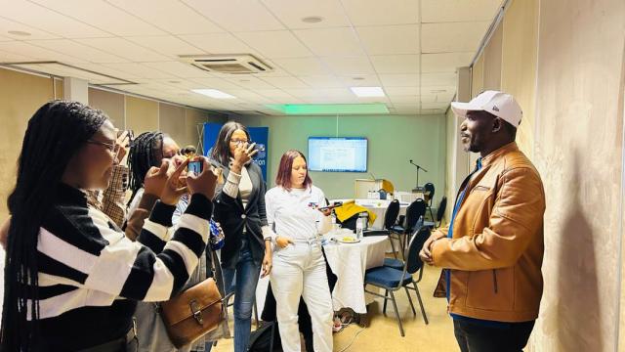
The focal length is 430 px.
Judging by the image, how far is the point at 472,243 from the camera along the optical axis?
4.58 ft

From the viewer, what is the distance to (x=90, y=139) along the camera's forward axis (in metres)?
1.04

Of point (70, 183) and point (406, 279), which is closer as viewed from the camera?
point (70, 183)

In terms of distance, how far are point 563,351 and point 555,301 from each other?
0.58 feet

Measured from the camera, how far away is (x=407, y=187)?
10117 mm

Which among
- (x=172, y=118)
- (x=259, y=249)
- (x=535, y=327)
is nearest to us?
(x=535, y=327)

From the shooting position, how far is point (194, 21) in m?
3.25

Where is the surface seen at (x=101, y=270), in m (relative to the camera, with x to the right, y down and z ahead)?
(-0.47, 0.21, 0.95)

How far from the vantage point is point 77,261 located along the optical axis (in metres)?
0.93

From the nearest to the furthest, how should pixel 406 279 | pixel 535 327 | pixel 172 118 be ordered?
pixel 535 327 < pixel 406 279 < pixel 172 118

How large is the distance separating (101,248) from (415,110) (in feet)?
29.8

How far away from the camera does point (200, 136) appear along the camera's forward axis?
949 cm

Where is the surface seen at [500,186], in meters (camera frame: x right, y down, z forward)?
(0.62, 0.03, 1.40)

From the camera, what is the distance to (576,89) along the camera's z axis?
1.39m

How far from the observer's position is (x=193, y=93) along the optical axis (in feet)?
23.6

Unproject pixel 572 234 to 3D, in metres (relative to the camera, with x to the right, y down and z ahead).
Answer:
(0.87, 0.19, 1.42)

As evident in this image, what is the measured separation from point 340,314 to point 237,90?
419 centimetres

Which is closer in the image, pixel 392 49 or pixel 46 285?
pixel 46 285

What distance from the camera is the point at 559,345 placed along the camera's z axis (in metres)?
1.52

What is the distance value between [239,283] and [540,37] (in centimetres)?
199

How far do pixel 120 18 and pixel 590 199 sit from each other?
3.24 meters

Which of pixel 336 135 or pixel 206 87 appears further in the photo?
pixel 336 135

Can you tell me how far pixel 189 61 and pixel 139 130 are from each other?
3.57 m
